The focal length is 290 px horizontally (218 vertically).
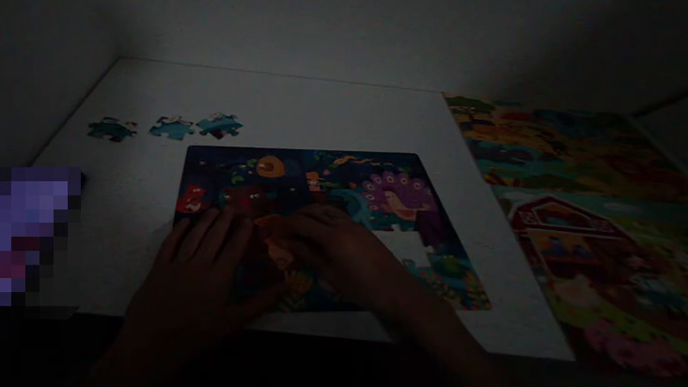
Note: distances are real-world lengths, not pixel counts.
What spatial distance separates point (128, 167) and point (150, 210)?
78 millimetres

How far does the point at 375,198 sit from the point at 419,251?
0.08m

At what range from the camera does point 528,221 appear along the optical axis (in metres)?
0.44

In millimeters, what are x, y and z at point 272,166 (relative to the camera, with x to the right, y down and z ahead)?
(-88, -43, 357)

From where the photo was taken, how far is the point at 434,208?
1.333 feet

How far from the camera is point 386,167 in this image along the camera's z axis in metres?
0.42

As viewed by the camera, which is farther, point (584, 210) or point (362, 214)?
point (584, 210)

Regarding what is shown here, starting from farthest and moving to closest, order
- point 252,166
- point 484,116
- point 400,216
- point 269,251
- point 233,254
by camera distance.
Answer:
1. point 484,116
2. point 400,216
3. point 252,166
4. point 269,251
5. point 233,254

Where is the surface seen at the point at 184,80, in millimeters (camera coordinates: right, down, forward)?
(-240, -229, 377)

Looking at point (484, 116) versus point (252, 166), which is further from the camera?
point (484, 116)

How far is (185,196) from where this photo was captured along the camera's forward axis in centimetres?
30.2

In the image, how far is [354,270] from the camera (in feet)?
0.90

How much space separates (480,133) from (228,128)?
384mm

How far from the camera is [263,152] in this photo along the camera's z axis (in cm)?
36.3

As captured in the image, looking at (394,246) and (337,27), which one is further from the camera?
(337,27)

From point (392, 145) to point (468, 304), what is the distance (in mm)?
242

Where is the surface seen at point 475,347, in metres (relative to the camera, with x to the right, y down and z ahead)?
(0.092, 0.153, 0.306)

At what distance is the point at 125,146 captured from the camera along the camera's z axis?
11.86 inches

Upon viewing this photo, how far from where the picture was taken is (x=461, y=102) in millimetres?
550

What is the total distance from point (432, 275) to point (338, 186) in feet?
0.48

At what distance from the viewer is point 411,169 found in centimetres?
42.9

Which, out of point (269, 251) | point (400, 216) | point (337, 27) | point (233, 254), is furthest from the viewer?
point (337, 27)

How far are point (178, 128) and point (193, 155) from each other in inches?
2.49
